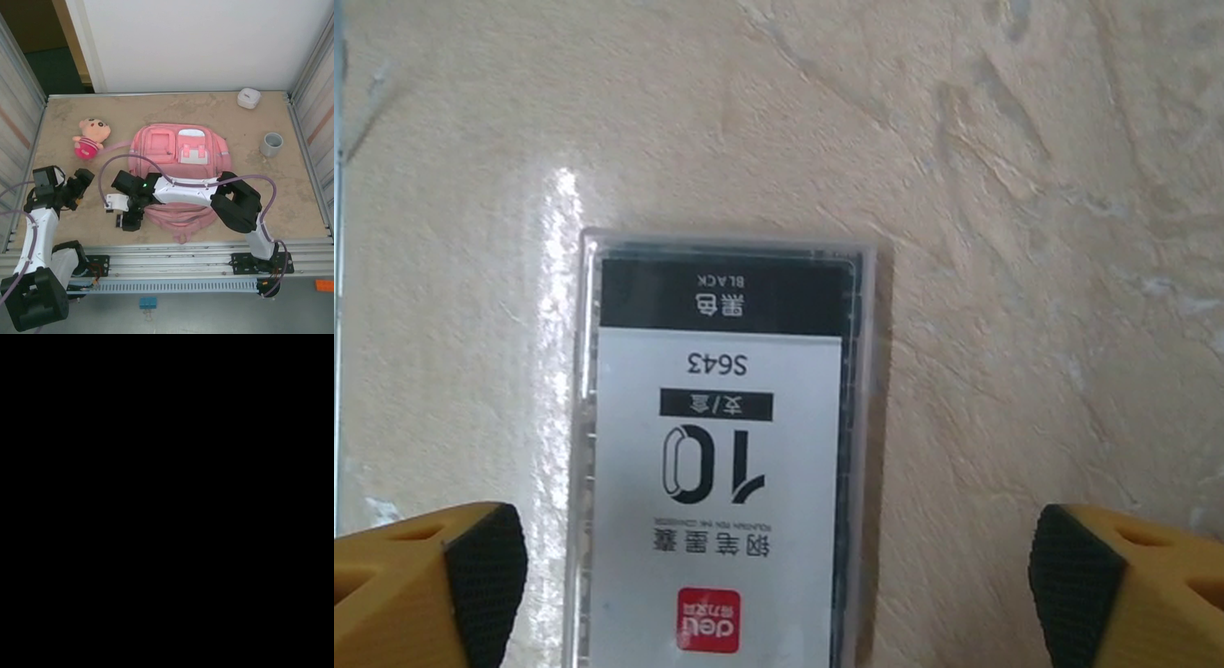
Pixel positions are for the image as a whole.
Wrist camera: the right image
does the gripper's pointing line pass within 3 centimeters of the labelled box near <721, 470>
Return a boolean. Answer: True
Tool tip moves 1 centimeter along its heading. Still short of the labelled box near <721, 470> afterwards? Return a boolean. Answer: True
